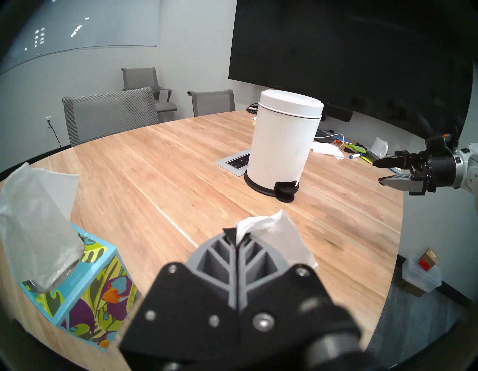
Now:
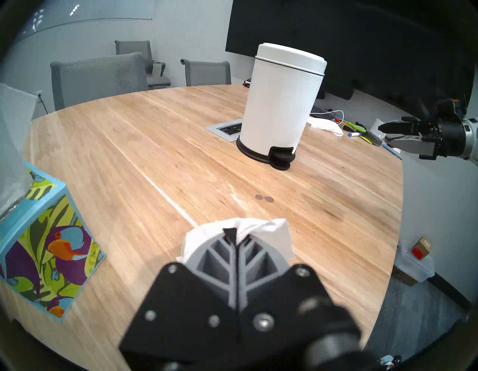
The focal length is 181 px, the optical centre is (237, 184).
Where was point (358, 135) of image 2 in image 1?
[359, 156]
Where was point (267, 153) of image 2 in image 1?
[272, 188]
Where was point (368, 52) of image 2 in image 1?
[365, 74]
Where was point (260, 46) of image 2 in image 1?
[263, 94]
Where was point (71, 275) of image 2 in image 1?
[117, 313]
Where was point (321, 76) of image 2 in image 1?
[318, 118]
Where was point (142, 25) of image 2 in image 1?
[146, 52]
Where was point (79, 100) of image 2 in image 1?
[93, 135]
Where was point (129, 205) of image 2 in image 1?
[156, 245]
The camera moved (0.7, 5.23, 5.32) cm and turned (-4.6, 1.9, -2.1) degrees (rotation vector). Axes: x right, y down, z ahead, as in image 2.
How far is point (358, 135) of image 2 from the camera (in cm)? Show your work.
Same point in image 1: (359, 156)
Lens distortion: too large to triangulate
Estimated depth ~ 88.2 cm
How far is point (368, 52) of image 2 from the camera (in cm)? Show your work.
Same point in image 1: (365, 74)
Lens distortion: too large to triangulate
Estimated depth ~ 80.3 cm
